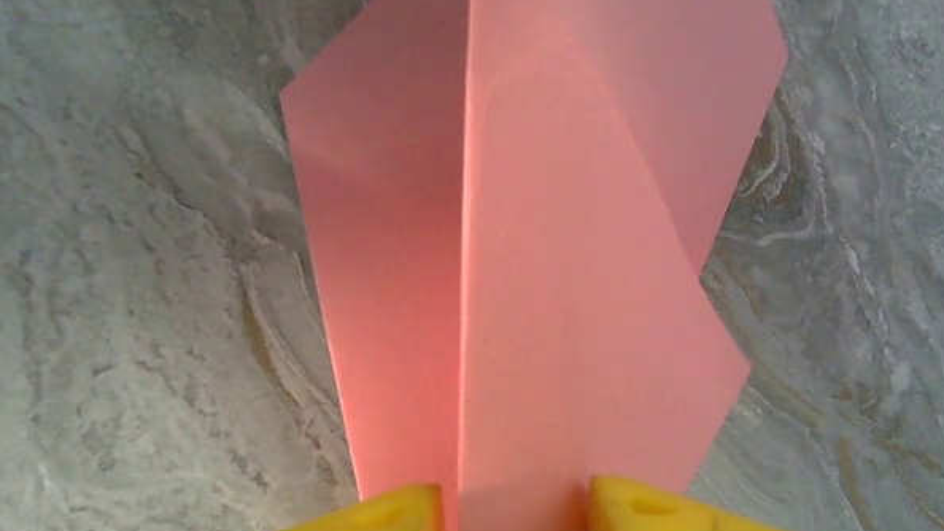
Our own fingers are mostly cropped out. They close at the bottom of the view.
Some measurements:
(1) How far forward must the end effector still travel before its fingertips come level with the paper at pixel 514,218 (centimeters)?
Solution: About 2 cm.
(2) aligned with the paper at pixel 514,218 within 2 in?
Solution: Yes.
